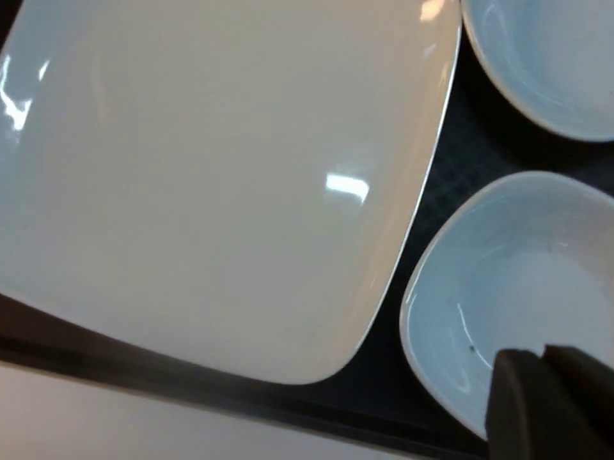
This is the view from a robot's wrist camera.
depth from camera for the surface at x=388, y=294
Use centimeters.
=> 30.0 cm
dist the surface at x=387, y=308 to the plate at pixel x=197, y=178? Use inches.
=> 5.0 in
